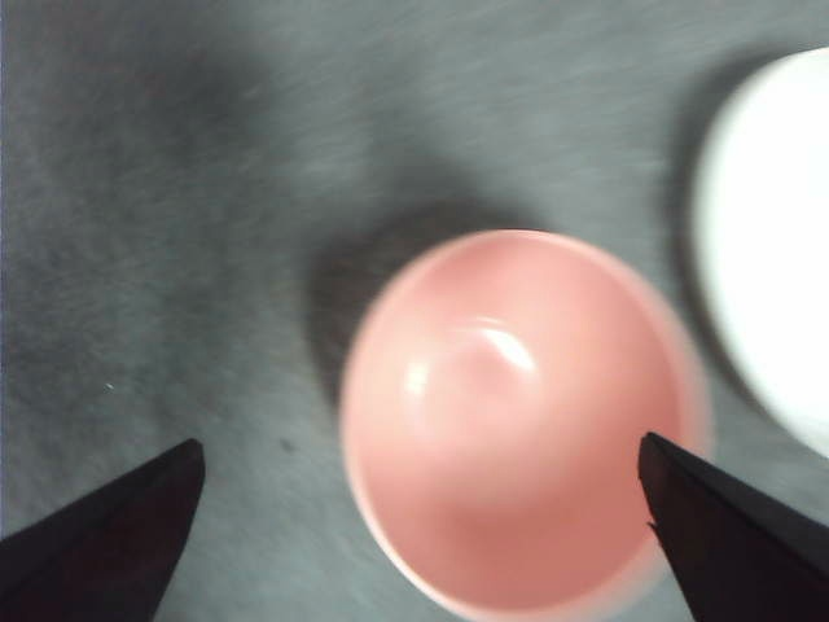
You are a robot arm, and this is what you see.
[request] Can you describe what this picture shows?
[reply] A pink bowl sits on a dark grey surface between two dark gripper fingers, with a white rounded object partly in view at the right.
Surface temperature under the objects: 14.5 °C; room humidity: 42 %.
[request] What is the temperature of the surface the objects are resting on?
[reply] The surface temperature is 14.5 °C.
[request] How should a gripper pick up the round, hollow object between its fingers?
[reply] Grip it gently by the rim and keep it level so that it doesn't tip or slip.
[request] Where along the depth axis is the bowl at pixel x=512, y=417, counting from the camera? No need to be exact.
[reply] approximately 24 cm
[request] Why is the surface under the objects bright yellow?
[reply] It isn't yellow; it's dark grey.
